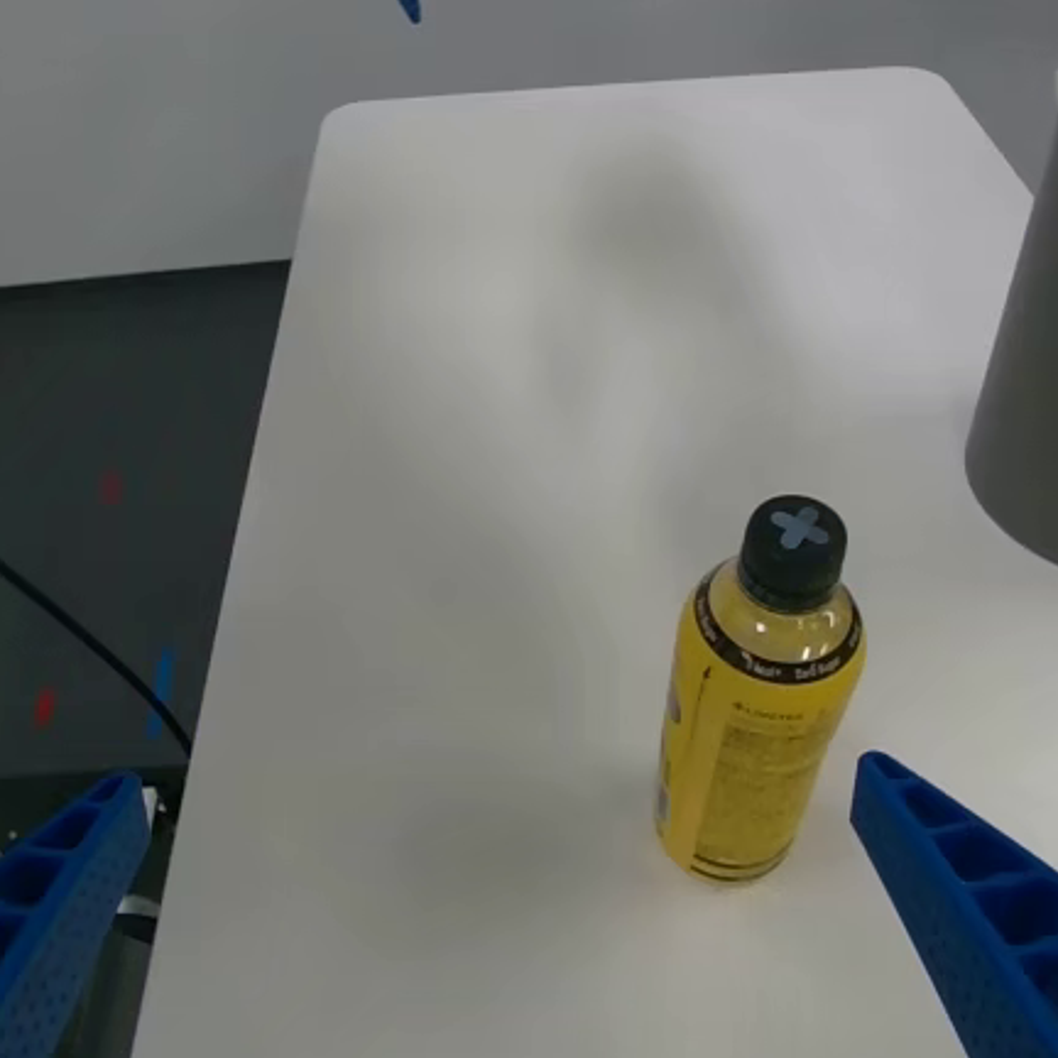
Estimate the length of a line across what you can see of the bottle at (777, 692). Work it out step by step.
Actual size ≈ 5.8 cm
Endpoints: (674, 659), (841, 714)
Size in the image = √((841 - 674)² + (714 - 659)²) = 176 px
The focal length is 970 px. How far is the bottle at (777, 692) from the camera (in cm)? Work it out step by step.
Depth = focal length · actual size / size in the image = 970 · 5.8 / 176 = 32.0 cm
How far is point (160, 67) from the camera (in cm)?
166.8
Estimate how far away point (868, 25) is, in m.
1.720
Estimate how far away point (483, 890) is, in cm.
42.3
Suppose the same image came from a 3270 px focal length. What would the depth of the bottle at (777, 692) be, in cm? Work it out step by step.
Depth = focal length · actual size / size in the image = 3270 · 5.8 / 176 = 107.8 cm
